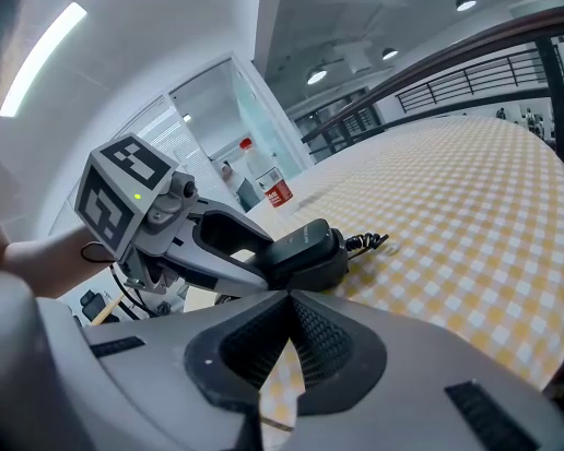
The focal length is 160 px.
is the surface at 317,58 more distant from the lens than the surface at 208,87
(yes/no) Yes.
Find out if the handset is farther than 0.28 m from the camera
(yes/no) No.
